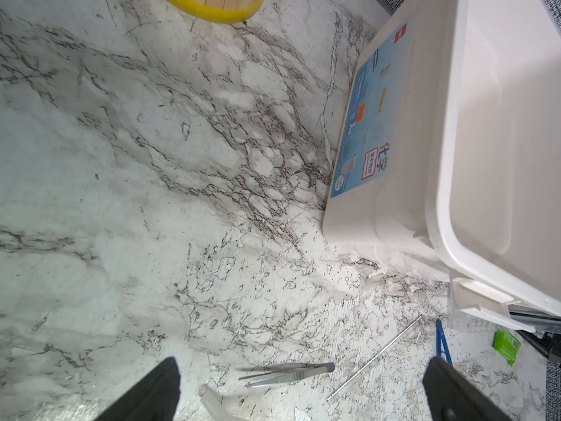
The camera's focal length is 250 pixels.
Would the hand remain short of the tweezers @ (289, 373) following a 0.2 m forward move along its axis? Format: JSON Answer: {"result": false}
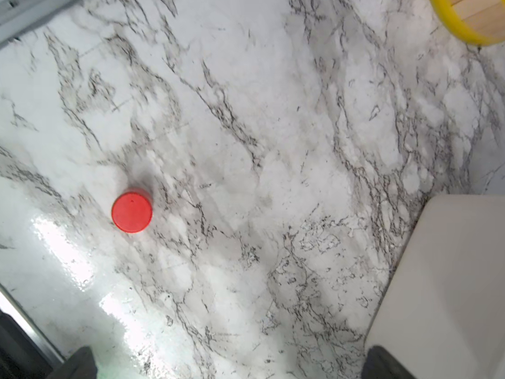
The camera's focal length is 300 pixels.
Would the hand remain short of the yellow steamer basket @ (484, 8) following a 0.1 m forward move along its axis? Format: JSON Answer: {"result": true}
